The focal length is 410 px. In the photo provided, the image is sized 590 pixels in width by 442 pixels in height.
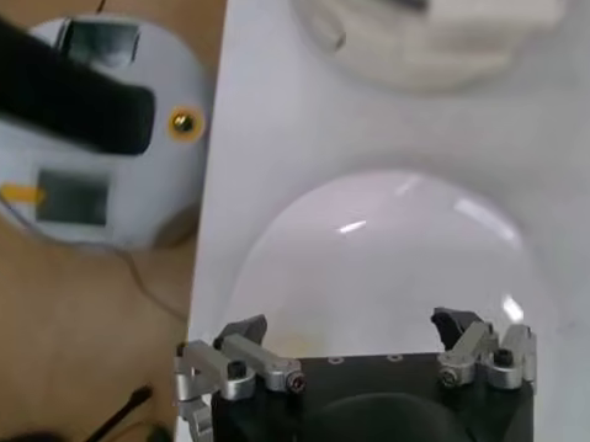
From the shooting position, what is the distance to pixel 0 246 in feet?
4.168

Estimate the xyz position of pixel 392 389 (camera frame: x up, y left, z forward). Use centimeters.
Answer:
(-5.9, -3.4, 13.9)

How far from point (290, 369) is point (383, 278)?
0.258 metres

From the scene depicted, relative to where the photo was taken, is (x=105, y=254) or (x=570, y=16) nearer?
(x=570, y=16)

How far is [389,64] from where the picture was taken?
37.0 cm

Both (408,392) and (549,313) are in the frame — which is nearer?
(408,392)

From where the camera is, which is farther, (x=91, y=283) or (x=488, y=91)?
(x=91, y=283)

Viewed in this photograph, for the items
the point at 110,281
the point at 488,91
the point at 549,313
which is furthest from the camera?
the point at 110,281

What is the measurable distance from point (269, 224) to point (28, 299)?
1137 mm

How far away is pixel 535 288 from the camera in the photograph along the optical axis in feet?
1.230

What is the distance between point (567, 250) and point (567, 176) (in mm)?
76

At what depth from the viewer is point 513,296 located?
1.234 feet

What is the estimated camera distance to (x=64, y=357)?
1.216 metres

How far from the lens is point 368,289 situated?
0.389 meters

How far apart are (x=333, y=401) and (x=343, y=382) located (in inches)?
0.48

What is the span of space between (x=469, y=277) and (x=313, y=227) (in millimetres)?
160

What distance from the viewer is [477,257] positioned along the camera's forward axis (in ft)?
1.259

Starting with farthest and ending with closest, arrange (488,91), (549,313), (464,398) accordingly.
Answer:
(488,91), (549,313), (464,398)

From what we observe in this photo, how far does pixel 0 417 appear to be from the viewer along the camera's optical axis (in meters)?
1.213

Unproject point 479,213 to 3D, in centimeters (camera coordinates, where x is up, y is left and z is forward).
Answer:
(0.7, -18.1, 38.5)

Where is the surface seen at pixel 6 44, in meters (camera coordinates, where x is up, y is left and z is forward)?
(0.287, 0.468, 0.708)

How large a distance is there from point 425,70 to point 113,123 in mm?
762

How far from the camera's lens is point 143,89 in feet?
3.279
